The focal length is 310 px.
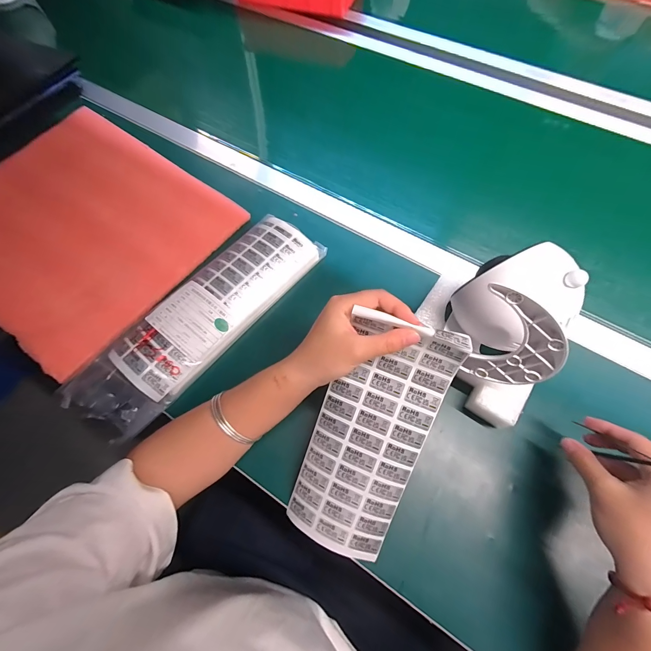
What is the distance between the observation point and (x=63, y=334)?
38.0 cm

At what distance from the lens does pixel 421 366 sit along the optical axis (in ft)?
0.94

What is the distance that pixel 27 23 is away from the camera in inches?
32.11

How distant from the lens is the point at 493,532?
311 millimetres

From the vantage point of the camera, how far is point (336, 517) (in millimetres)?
299

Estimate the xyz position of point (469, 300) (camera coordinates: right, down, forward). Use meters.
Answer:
(0.146, -0.025, 0.311)

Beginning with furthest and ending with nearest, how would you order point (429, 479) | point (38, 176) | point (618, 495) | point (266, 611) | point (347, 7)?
point (347, 7), point (38, 176), point (429, 479), point (266, 611), point (618, 495)

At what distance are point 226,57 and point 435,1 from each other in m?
0.64

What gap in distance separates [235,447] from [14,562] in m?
0.16

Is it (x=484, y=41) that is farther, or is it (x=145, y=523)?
(x=484, y=41)

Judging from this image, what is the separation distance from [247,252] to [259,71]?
85.3 cm

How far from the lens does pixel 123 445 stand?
0.35m

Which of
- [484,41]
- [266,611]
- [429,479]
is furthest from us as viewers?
[484,41]

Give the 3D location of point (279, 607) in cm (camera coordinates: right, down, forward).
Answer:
(-4.4, 26.9, 29.4)

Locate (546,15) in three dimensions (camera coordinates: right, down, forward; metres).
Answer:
(0.653, -0.917, 0.910)

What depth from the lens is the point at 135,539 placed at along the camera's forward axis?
261mm

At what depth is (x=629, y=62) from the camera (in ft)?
2.97

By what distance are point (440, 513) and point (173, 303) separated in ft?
1.26

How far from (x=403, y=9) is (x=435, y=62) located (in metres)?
0.25

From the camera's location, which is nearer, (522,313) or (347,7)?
(522,313)

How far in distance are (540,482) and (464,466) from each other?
0.275ft

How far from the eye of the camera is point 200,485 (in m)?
0.31

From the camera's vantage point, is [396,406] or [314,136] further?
[314,136]
